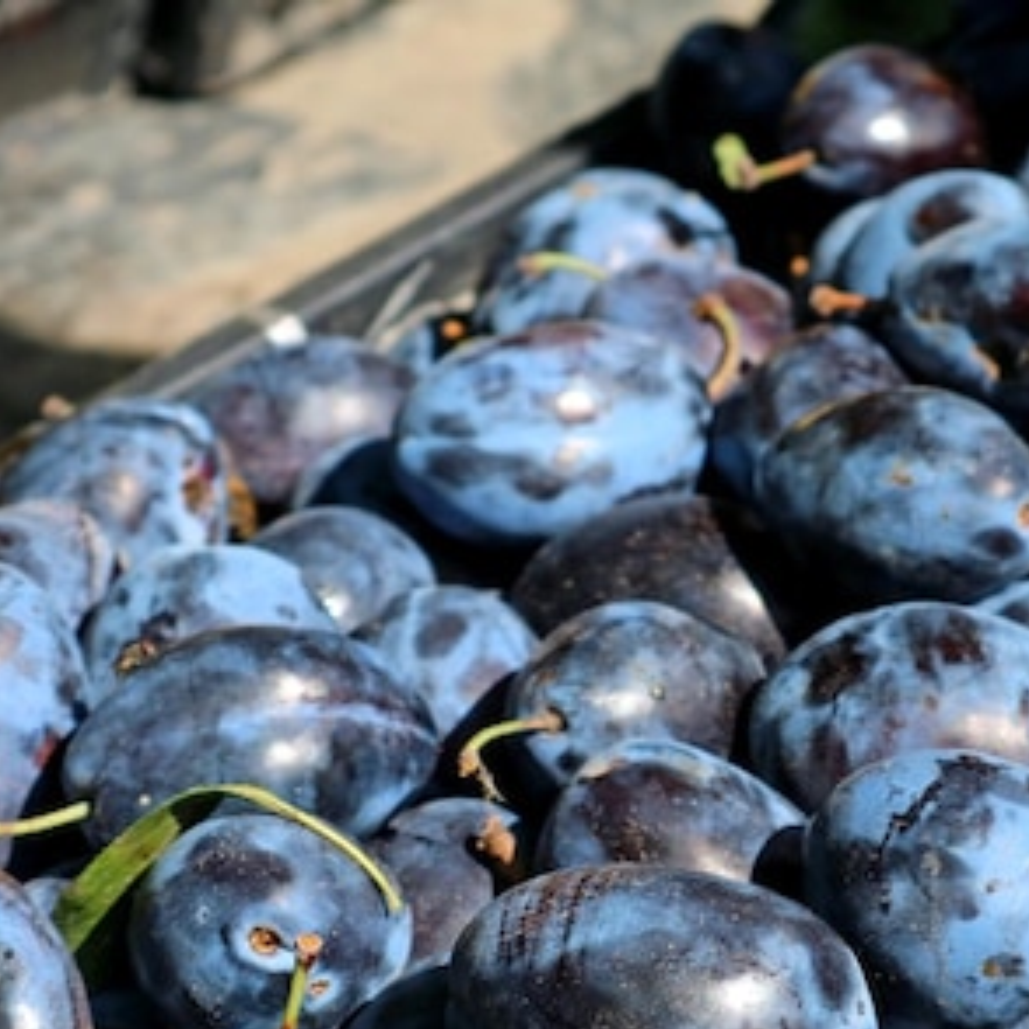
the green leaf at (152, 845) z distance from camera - 0.48 meters
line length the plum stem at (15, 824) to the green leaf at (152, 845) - 0.02 meters
